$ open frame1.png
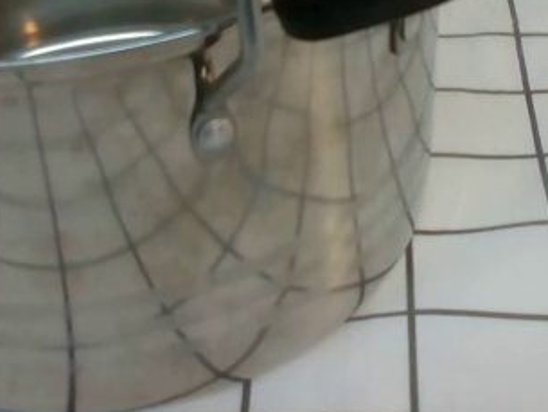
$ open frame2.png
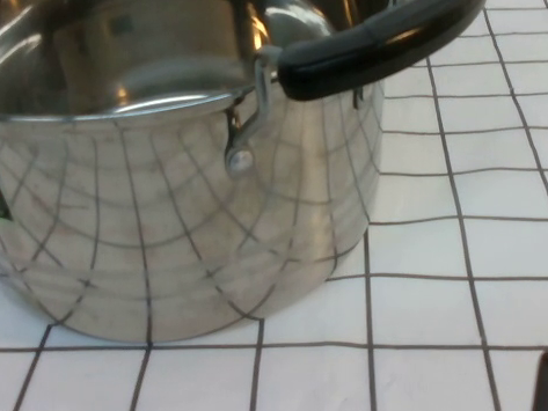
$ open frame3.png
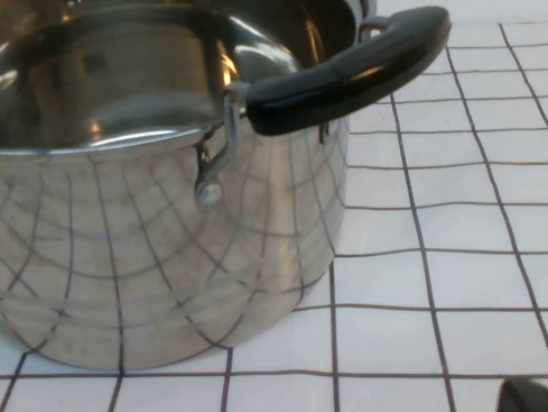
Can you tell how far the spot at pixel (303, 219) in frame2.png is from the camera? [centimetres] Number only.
30.0
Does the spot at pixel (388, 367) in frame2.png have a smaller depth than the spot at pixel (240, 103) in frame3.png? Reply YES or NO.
NO
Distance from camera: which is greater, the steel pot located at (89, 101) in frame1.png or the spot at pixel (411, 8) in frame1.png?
steel pot located at (89, 101) in frame1.png
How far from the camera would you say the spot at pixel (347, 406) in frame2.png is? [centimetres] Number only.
29.4
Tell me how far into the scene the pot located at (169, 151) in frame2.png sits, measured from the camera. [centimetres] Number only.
24.0
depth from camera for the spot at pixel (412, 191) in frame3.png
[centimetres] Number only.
42.3
